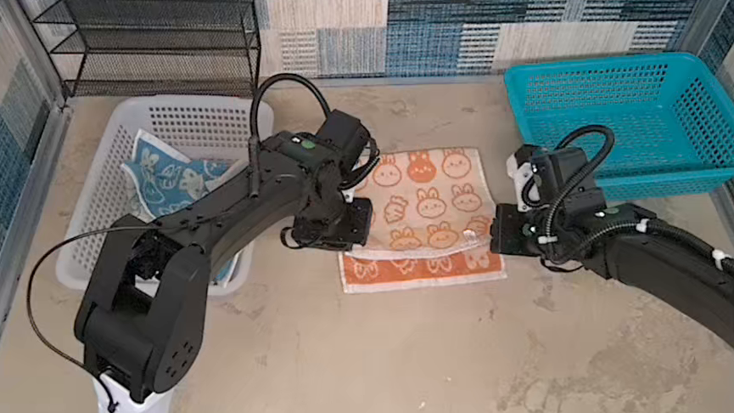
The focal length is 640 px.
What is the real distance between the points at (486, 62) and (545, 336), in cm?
54.8
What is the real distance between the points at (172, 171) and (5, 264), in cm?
30.5
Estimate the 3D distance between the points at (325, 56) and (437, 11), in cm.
22.6
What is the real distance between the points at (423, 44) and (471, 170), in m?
0.275
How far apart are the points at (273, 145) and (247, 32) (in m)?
0.481
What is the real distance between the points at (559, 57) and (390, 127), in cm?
36.1
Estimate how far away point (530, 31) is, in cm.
119.5
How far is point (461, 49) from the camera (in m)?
1.225
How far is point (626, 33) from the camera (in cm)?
120.1
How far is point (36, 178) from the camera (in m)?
1.159
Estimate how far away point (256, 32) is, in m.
1.131
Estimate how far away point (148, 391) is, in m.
0.533
